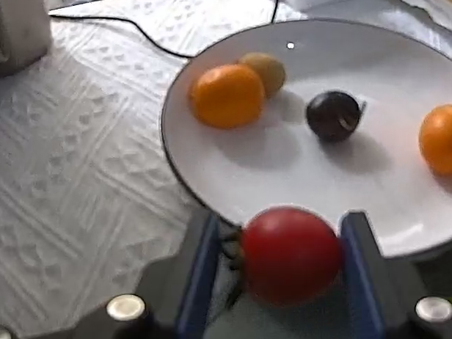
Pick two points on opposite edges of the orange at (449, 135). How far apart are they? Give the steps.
Physical span ≈ 3.5 cm
Opposite edges: (449, 104), (449, 175)
Span in pixels = 175 - 104 = 71 px
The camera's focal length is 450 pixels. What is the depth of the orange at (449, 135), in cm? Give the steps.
Distance = focal length * physical span / span in pixels = 450 * 3.5 / 71 = 22.2 cm
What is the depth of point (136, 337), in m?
0.07
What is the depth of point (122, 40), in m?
0.31
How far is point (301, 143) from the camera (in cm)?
23.6
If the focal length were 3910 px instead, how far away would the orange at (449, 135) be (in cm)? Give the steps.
Distance = focal length * physical span / span in pixels = 3910 * 3.5 / 71 = 192.7 cm
